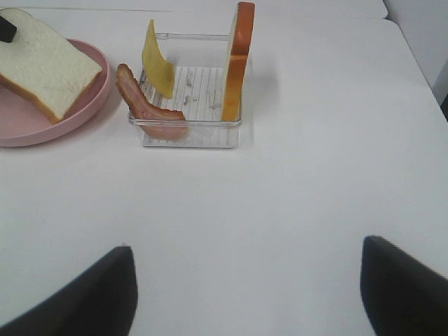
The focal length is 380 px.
Drag the bacon strip horizontally toward the nearest side edge of the frame. Which of its sides is at the back, right or left?
right
Which side border of the image, left or right, has less space between it and the bacon strip?
left
